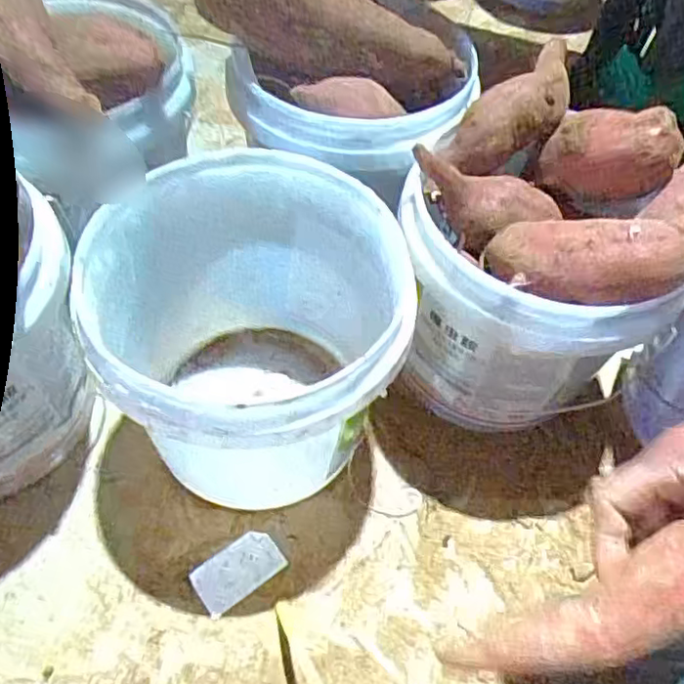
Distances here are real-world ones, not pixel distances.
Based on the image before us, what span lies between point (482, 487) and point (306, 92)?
0.343 meters

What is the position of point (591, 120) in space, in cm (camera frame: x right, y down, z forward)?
(17.4, -15.4, 44.0)

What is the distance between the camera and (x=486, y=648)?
0.309m

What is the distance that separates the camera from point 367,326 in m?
0.499

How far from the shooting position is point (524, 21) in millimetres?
1065

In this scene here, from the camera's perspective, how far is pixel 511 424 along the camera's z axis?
20.87 inches

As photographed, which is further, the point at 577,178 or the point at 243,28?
the point at 243,28

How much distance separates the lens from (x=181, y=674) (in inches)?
16.82

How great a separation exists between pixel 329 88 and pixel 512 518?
365 millimetres

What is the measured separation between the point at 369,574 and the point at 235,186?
304 mm

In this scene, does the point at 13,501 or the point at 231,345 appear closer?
the point at 13,501

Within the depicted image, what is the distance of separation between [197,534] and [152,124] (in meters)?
0.316

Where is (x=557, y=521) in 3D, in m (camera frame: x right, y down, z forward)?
(0.172, 0.144, 0.505)

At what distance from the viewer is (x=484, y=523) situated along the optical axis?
50.1 cm

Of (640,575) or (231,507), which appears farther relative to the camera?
(231,507)

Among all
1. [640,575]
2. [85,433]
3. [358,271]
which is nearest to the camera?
[640,575]

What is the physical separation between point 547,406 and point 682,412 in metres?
0.098

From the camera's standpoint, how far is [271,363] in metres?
0.570

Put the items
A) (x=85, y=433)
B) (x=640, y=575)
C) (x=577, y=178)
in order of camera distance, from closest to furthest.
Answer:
(x=640, y=575) → (x=577, y=178) → (x=85, y=433)

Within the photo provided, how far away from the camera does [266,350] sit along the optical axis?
22.74 inches

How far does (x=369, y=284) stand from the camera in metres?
0.470

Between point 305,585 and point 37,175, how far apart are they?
14.73 inches

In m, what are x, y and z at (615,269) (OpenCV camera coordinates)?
(0.161, -0.043, 0.372)
